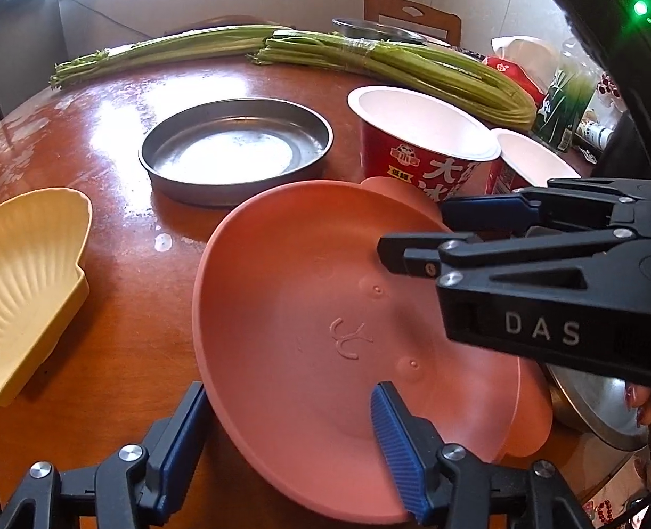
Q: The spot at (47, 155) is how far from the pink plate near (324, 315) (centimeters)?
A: Around 31.0 centimeters
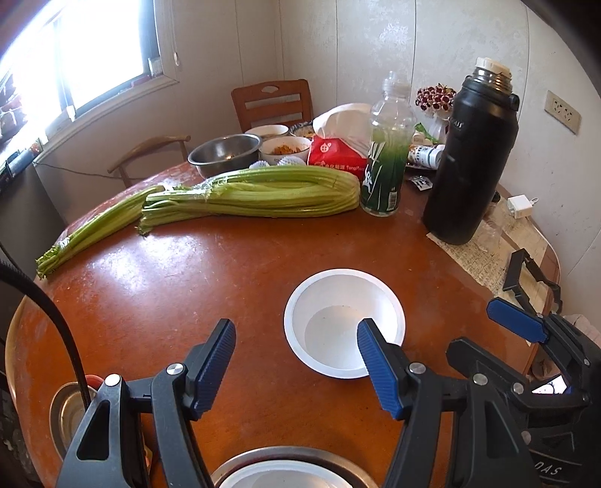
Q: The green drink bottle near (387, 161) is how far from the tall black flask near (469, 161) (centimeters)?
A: Around 11.9 centimeters
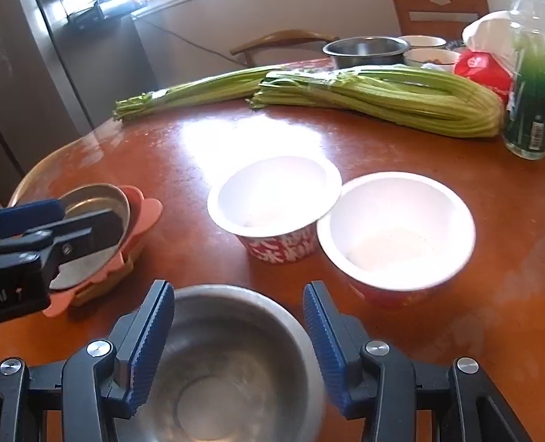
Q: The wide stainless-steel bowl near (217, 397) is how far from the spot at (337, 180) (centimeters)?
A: Around 18.1 centimeters
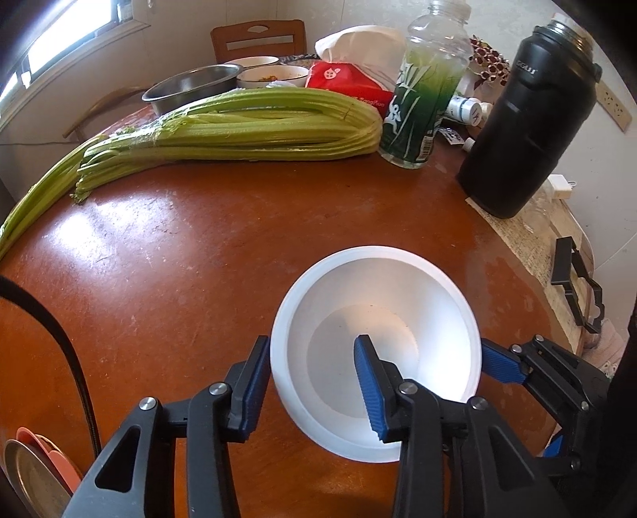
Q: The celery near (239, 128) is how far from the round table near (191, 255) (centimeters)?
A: Around 12.9 centimeters
